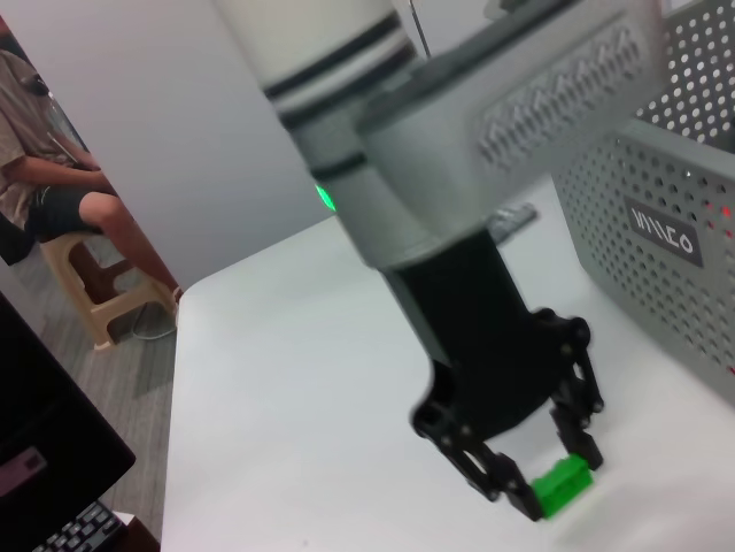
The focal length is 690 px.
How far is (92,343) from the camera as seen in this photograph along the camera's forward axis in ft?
7.961

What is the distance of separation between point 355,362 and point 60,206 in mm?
1927

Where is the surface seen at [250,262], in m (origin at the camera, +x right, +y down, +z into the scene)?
(-0.131, -0.018, 0.737)

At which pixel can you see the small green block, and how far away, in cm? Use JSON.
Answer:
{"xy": [565, 484], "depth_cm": 32.1}

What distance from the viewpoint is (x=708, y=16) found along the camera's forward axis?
1.582 feet

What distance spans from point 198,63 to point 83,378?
175.1 centimetres

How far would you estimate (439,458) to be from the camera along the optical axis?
409 millimetres

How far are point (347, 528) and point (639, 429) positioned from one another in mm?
168

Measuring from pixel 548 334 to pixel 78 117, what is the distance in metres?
0.657

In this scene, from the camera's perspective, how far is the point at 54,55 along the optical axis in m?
0.731

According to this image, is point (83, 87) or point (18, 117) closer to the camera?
point (83, 87)

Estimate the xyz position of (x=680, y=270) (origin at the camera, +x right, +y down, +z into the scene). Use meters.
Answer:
(0.144, -0.004, 0.330)

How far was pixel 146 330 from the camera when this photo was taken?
2.323m

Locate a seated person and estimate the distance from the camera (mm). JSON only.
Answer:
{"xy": [46, 151], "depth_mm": 2193}

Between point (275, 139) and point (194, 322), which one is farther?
point (275, 139)

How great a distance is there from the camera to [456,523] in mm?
367

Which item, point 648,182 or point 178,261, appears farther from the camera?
point 178,261

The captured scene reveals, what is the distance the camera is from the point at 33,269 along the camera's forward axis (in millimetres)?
3363

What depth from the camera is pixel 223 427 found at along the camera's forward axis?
0.518 meters
